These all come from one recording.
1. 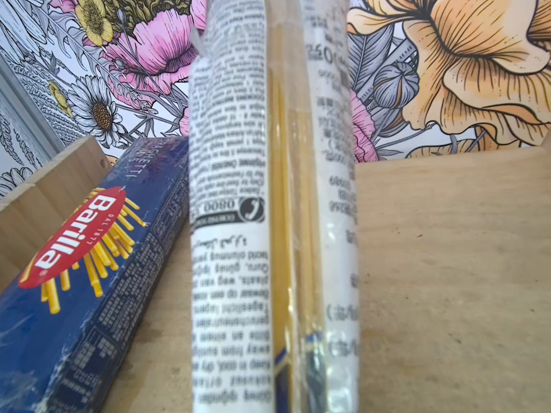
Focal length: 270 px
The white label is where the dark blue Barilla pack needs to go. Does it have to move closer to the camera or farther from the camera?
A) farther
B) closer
B)
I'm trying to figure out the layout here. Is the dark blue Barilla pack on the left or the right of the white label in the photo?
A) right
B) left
B)
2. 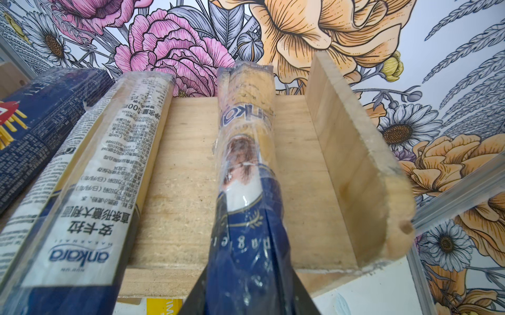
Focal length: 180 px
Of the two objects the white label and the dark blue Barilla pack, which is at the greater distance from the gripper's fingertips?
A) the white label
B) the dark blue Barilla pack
B)
